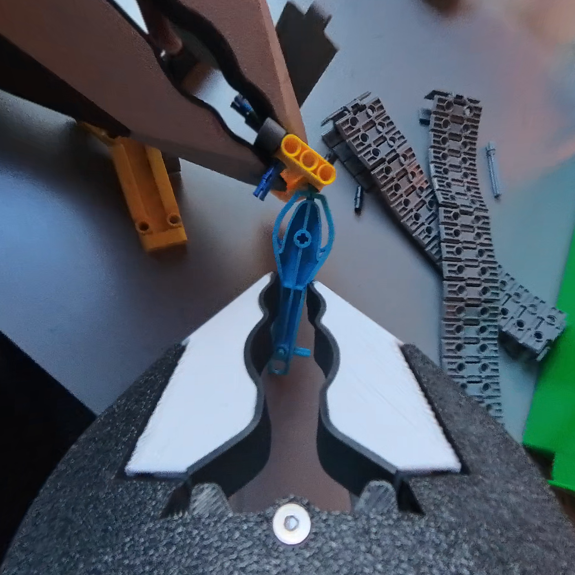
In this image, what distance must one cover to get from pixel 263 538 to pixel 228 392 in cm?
3.5

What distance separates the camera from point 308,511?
0.168ft

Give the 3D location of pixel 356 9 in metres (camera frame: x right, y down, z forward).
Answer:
(0.052, -0.206, 0.263)

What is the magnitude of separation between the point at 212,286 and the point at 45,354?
0.285 ft

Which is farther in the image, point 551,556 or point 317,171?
point 317,171

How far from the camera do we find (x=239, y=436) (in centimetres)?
6.7

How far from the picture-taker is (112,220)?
186 mm

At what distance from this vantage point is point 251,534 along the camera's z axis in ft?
0.155

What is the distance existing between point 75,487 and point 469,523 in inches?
2.75

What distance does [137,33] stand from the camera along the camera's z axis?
0.340 feet

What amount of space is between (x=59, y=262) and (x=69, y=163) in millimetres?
57

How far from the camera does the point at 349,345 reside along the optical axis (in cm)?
9.4

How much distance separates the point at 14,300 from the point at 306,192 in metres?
0.153

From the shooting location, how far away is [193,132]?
12.0 centimetres

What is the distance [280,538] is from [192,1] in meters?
0.137

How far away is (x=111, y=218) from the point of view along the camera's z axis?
0.610ft

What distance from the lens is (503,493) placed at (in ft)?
0.184

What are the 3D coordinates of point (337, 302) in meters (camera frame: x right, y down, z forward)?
(0.018, 0.006, 0.116)

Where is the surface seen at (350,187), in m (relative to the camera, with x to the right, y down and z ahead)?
(0.042, -0.064, 0.222)
